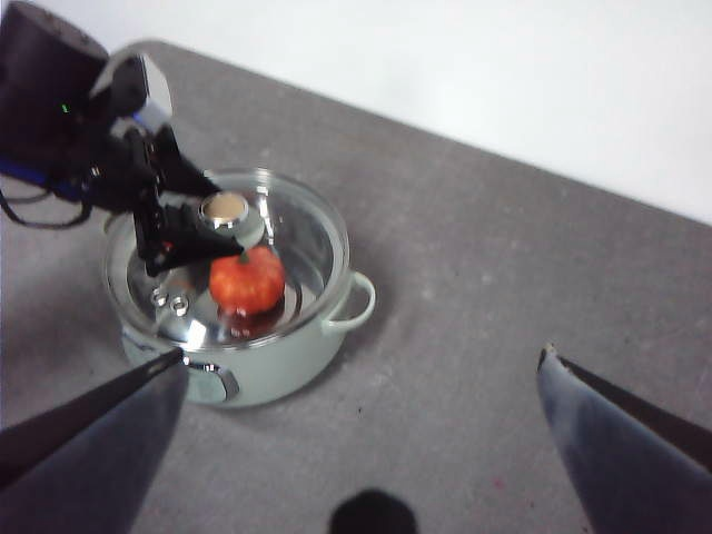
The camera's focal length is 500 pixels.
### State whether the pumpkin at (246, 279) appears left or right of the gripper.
left

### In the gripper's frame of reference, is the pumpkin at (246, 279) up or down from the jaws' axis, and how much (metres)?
down: 0.133

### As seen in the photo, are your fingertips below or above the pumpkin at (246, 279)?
below

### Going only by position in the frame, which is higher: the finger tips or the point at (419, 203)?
the point at (419, 203)

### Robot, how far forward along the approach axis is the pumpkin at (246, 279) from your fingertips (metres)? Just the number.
0.371

